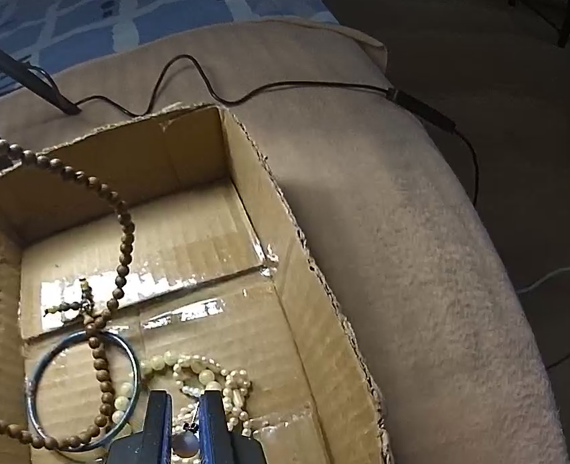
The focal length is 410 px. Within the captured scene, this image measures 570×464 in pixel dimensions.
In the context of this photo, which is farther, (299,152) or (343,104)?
(343,104)

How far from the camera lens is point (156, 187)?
258 mm

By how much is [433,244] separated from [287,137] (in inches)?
5.12

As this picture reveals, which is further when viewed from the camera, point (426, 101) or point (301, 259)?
point (426, 101)

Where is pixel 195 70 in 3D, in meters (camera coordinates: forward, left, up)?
(0.366, 0.077, 0.155)

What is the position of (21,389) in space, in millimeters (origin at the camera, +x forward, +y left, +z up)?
(182, 144, -85)

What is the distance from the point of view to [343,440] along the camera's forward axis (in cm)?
15.4

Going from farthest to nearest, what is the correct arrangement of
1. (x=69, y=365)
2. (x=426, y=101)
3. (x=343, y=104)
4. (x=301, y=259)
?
1. (x=426, y=101)
2. (x=343, y=104)
3. (x=69, y=365)
4. (x=301, y=259)

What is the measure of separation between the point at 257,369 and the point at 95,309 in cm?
9.9

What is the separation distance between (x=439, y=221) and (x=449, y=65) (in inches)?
35.75

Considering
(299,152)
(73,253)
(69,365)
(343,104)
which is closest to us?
(69,365)

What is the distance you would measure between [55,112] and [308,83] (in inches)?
9.66

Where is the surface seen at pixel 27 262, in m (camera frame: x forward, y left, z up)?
(0.233, 0.168, -0.016)

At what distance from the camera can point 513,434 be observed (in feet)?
0.59

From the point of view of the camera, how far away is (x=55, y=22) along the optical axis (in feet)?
1.83

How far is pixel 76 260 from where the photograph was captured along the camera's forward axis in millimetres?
234

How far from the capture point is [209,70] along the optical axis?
0.36m

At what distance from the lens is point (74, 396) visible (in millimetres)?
184

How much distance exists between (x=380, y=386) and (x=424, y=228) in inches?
4.21

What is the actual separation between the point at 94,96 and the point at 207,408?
0.35m

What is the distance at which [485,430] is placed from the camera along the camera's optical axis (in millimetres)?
181

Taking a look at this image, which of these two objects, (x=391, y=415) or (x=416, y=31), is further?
(x=416, y=31)

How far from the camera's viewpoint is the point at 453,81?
92.8 centimetres
